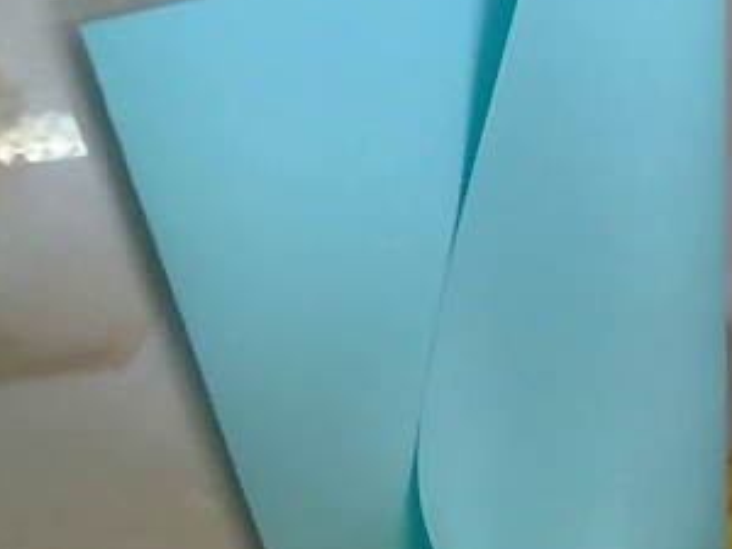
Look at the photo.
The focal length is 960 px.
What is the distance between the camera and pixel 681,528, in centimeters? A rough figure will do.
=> 10 centimeters
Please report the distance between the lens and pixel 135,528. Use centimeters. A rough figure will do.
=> 7 centimeters
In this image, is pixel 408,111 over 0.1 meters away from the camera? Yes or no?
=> no
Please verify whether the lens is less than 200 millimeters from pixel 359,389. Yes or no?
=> yes
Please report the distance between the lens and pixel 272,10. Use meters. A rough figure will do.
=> 0.07 meters
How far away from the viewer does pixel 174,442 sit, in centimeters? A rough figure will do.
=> 7 centimeters
